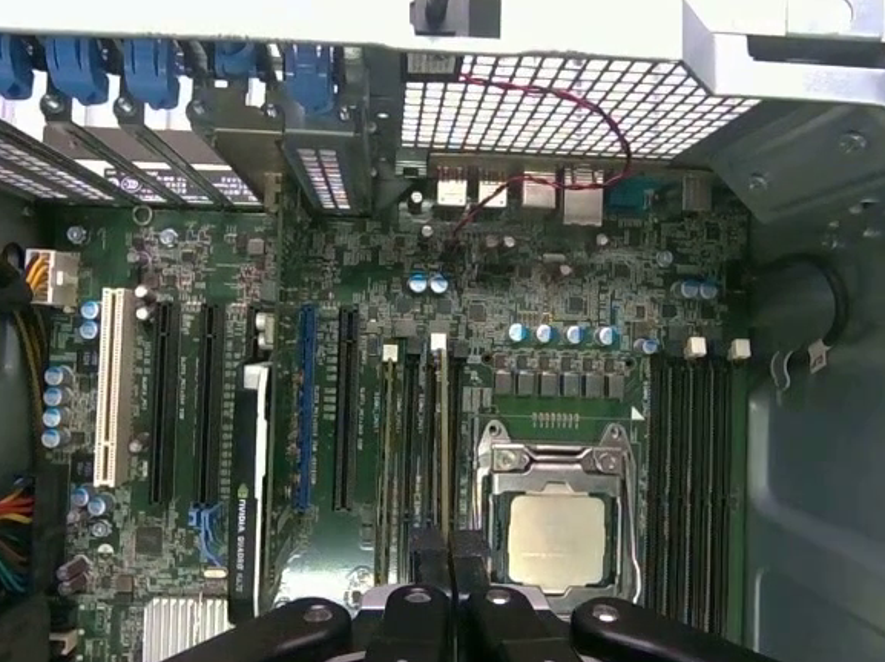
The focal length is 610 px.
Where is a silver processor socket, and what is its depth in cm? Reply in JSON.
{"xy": [556, 535], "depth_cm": 27.0}
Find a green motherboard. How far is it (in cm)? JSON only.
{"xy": [532, 275], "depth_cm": 28.2}
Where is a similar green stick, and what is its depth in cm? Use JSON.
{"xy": [391, 437], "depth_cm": 27.5}
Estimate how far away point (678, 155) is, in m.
0.24
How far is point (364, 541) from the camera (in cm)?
27.4
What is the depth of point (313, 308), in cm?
27.3
